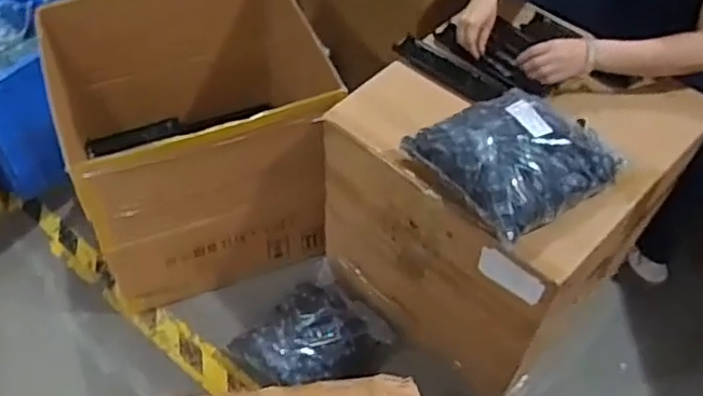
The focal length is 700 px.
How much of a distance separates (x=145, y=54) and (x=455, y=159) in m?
0.97

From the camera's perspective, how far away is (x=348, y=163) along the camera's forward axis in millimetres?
1319

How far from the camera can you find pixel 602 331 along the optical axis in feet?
5.07

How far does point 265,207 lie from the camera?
154.8 cm

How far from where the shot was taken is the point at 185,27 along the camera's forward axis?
5.818ft

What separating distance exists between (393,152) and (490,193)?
0.696 feet

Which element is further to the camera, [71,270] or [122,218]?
[71,270]

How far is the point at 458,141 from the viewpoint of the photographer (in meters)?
1.16

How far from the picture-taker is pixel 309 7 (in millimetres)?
1850

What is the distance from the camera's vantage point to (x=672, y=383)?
5.645 ft

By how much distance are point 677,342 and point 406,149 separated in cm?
90.8

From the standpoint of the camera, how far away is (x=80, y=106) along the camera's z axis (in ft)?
5.64

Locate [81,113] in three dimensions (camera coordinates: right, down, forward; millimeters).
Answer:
(-688, -215, 1730)

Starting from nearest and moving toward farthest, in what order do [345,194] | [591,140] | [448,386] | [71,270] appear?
[591,140] < [345,194] < [448,386] < [71,270]

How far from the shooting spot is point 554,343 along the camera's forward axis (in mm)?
1473

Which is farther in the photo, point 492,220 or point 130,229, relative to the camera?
point 130,229

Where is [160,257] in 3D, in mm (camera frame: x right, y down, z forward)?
(-427, 133, 1534)

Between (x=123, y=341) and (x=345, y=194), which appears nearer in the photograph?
(x=345, y=194)

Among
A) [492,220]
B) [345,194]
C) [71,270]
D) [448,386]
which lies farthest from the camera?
[71,270]

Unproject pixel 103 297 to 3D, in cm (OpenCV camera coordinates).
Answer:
(-60.0, 24.0, 164.7)

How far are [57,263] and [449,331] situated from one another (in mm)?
976

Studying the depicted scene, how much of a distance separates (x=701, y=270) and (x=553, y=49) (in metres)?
0.66

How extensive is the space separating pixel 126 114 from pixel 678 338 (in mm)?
1457
